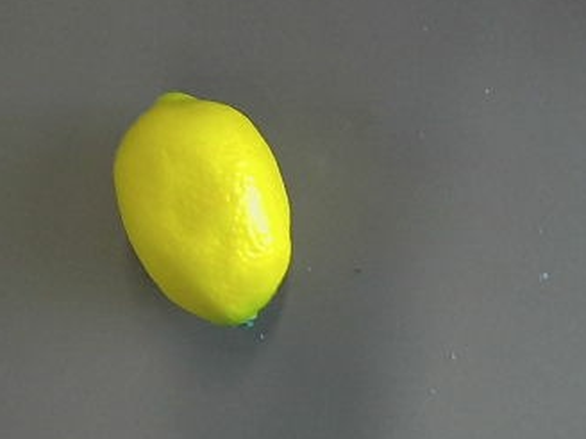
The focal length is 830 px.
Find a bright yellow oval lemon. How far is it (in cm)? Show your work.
Position in the image: (200, 188)
Edges: (167, 95), (243, 322)
Size in pixels = √((243 − 167)² + (322 − 95)²) = 239 px
Real size ≈ 9.2 cm
Distance = focal length × real size / size in pixels = 830 × 9.2 / 239 = 31.9 cm
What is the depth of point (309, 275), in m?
0.36
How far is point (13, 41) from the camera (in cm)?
36.0
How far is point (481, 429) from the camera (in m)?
0.36
